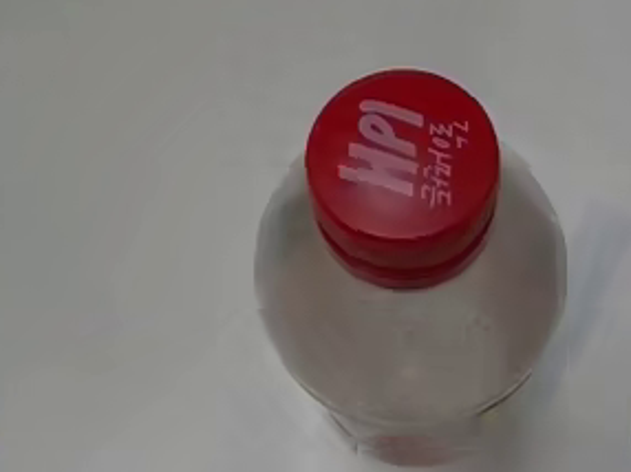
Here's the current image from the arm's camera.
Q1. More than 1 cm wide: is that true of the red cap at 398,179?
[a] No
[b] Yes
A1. b

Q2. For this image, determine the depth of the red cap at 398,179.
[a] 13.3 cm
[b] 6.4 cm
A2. a

